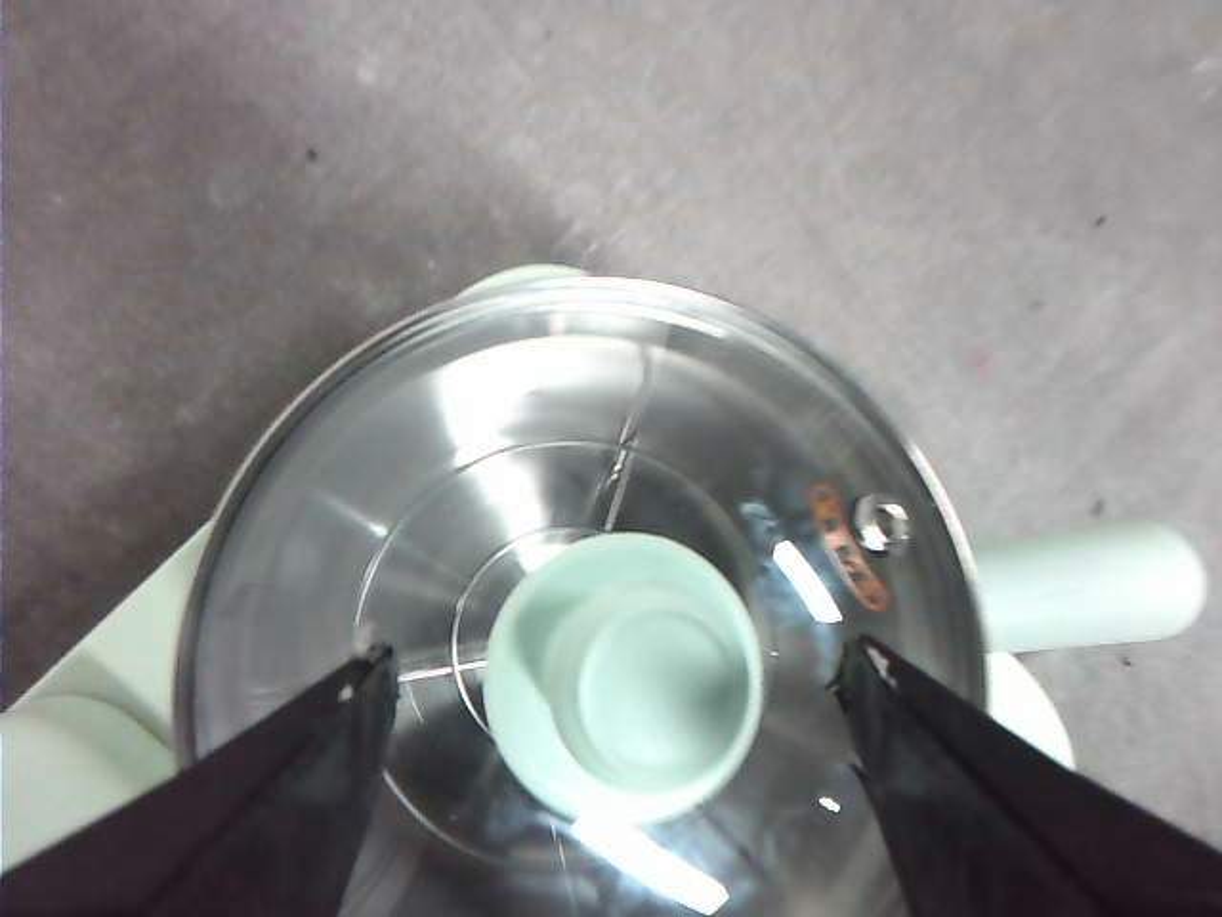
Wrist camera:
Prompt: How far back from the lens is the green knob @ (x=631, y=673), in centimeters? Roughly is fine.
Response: 13 centimeters.

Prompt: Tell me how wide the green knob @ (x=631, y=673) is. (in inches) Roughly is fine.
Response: 2 inches.

